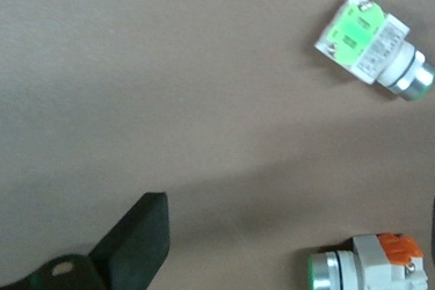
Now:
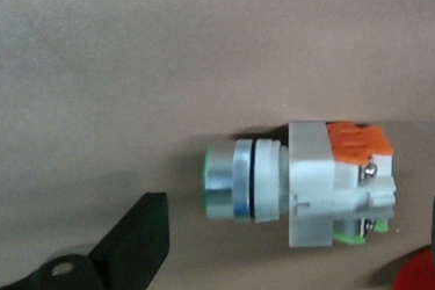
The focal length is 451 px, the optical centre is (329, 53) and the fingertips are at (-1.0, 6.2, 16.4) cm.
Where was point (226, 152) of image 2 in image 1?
[322, 261]
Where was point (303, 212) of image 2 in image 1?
out of view
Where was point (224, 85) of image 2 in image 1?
[312, 216]
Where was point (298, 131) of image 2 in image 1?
[361, 243]
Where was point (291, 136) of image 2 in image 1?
[358, 247]
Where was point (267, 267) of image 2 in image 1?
out of view
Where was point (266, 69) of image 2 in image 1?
[337, 204]
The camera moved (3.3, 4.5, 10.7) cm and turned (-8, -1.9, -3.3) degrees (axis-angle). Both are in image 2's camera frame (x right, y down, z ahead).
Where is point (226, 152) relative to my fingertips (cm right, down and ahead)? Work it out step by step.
In image 1: (322, 261)
Lens distortion: small
Corrected for the turn = (322, 261) rotated by (8, 1.9, 3.3) degrees = (327, 189)
Parallax in x = 327 - 226 = 101 px
Pixels from centre = 327 - 329 = -2 px
Depth = (focal length * move right - pixels from centre * move ahead) / parallax = (451 * 3.3 - (-2) * 10.7) / 101 = (1488.3 - (-21.4)) / 101 = 1509.7 / 101 = 14.9 cm
Right of the camera = (x - centre x) * depth / focal length = (226 - 329) * 14.9 / 451 = -3.4 cm
Down from the camera = (y - centre y) * depth / focal length = (152 - 53) * 14.9 / 451 = 3.3 cm
From the fingertips = (right, down, depth) - fingertips = (-3.4, 3.3, 14.9) - (-1.0, 6.2, 16.4) = (-2.4, -2.9, -1.5) cm
Would closing now pinch that exact spot? no
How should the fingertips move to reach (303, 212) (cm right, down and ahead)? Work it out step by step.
In image 1: out of view, so can't triangulate
Estimated depth ≈ 13.9 cm
Right of the camera = (x - centre x) * depth / focal length = (303 - 329) * 13.9 / 451 = -0.8 cm
Down from the camera = (y - centre y) * depth / focal length = (212 - 53) * 13.9 / 451 = 4.9 cm
From the fingertips = (right, down, depth) - fingertips = (-0.8, 4.9, 13.9) - (-1.0, 6.2, 16.4) = (0.2, -1.3, -2.5) cm
Would closing now pinch that exact spot? maybe
